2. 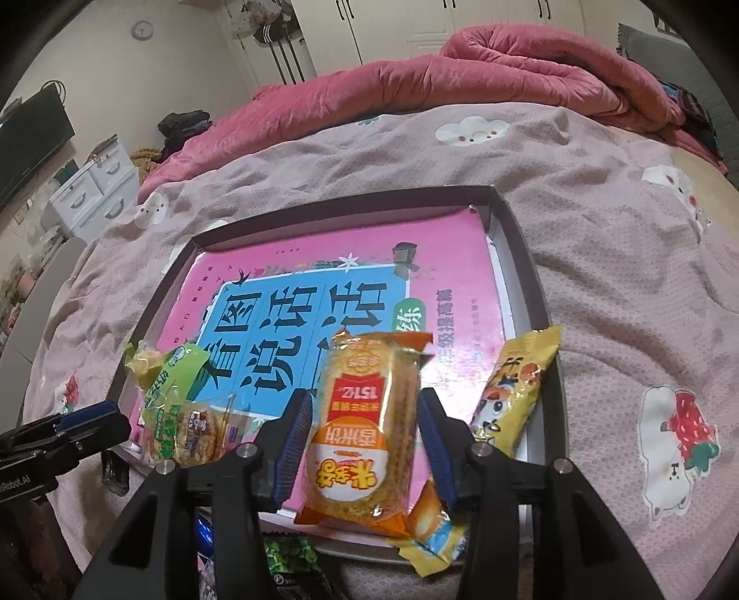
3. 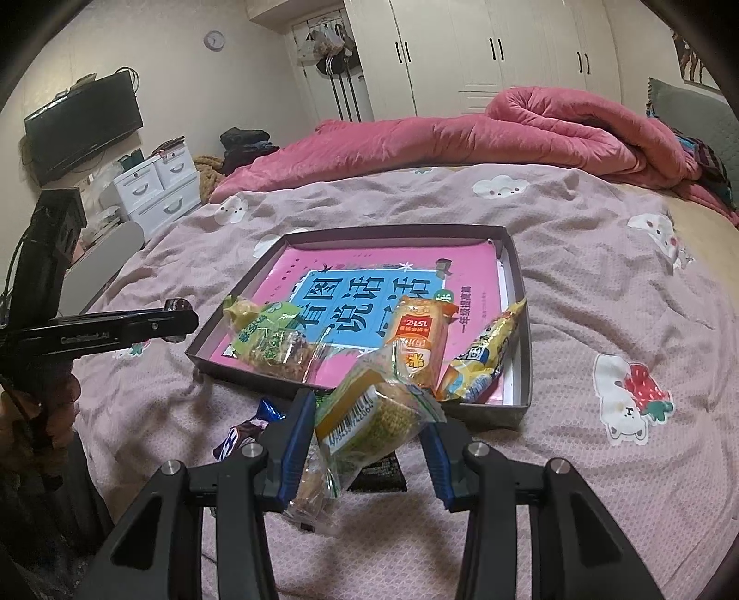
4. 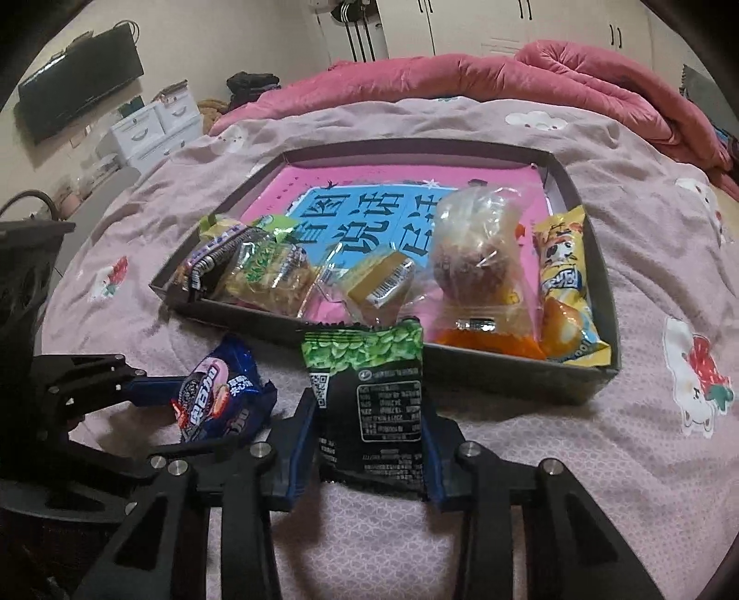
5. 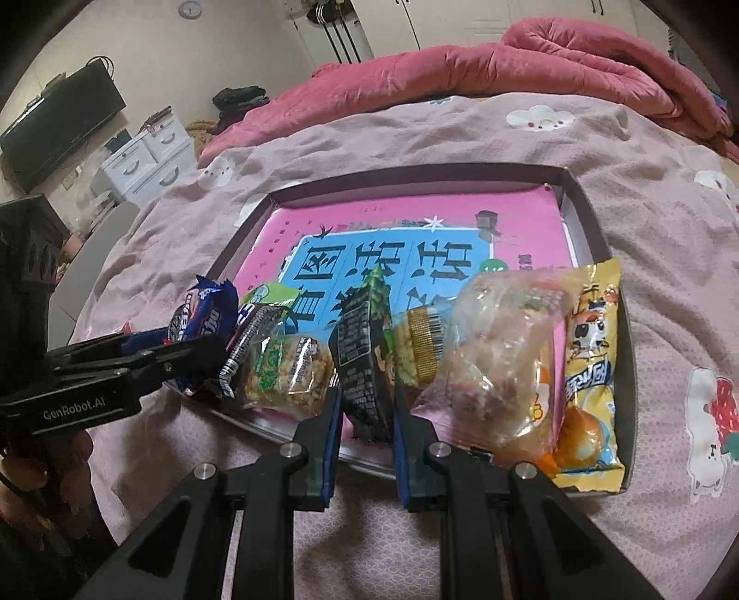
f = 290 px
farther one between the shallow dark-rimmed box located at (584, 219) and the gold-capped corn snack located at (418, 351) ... the shallow dark-rimmed box
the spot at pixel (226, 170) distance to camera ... 18 inches
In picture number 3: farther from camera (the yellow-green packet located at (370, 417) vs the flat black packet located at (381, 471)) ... the flat black packet
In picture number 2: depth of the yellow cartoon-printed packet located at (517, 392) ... 4 inches
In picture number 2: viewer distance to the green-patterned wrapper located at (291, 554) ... 3 inches
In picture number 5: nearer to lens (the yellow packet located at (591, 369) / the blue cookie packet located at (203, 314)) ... the yellow packet
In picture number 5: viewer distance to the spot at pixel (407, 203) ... 9 inches
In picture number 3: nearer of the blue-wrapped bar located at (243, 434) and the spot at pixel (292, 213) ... the blue-wrapped bar located at (243, 434)
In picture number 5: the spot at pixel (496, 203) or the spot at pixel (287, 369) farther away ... the spot at pixel (496, 203)
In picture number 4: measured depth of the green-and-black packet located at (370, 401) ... 4 inches
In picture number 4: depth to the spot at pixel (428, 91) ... 19 inches
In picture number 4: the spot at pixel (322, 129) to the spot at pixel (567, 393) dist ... 16 inches
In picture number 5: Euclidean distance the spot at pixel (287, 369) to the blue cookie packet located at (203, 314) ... 2 inches
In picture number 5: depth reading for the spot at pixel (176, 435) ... 7 inches
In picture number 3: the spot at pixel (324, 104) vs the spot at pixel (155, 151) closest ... the spot at pixel (155, 151)
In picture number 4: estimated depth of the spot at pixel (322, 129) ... 13 inches
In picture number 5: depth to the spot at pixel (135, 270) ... 15 inches
